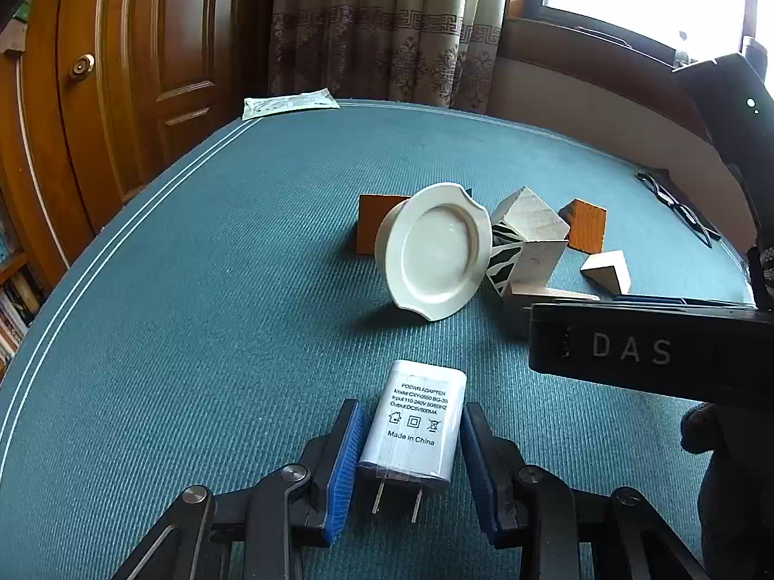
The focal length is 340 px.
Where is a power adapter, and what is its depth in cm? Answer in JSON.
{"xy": [410, 446], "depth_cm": 10.0}
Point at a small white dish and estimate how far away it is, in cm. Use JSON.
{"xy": [434, 239], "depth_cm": 15.0}
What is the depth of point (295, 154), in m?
0.286
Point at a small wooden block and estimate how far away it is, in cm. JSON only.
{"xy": [586, 220], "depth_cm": 22.6}
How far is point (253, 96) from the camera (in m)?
0.760
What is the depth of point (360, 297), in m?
0.170
